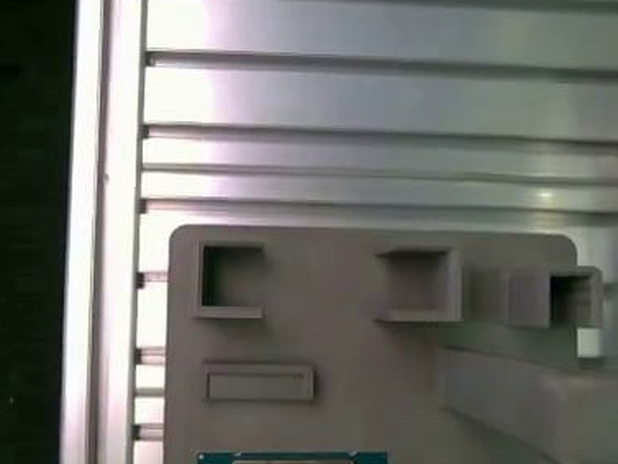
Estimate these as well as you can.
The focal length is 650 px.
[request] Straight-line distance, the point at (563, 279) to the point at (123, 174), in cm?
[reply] Best guess: 23.0 cm.
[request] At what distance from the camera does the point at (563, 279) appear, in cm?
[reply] Depth: 32.9 cm.
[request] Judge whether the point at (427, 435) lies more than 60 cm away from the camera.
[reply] No
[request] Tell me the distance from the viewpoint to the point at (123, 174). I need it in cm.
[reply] That's 34.2 cm.
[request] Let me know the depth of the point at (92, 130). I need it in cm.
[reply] I'd say 34.1 cm.
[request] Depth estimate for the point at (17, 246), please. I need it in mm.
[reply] 1128 mm.
